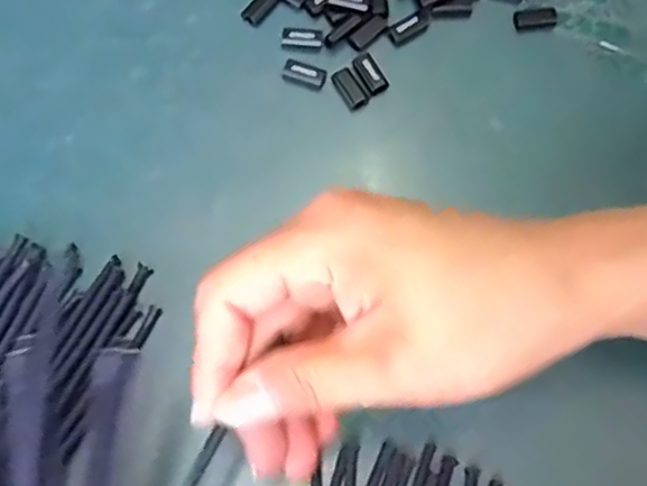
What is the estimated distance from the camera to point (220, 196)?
32.7cm

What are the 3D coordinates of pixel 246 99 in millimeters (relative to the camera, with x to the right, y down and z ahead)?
(-36, -67, 338)

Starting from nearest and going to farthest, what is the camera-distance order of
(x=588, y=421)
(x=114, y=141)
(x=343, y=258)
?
(x=343, y=258), (x=588, y=421), (x=114, y=141)

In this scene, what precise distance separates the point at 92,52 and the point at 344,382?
0.22 m

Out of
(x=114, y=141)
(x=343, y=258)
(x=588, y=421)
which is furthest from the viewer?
(x=114, y=141)

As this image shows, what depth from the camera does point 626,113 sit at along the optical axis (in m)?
0.34

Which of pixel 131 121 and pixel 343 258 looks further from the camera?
pixel 131 121

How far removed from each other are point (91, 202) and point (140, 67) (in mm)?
71

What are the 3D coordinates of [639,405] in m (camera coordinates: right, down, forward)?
(0.126, 0.065, 0.283)

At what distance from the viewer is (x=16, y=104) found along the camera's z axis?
0.33 meters

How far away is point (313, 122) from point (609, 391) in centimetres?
17.3

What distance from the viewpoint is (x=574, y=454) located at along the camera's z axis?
0.914 ft

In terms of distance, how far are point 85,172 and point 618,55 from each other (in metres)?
0.26

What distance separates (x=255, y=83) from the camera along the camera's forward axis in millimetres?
340

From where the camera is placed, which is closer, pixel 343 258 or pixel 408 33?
pixel 343 258

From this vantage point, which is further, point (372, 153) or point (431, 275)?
point (372, 153)

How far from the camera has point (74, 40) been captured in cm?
34.5

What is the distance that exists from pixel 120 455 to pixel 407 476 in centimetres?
11.1

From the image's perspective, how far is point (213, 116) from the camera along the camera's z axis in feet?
1.10

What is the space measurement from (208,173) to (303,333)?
5.07 inches

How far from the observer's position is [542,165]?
32.8 centimetres

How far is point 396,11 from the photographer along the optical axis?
35.1cm

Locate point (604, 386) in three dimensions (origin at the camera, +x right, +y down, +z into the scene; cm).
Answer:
(11.2, 5.7, 28.4)
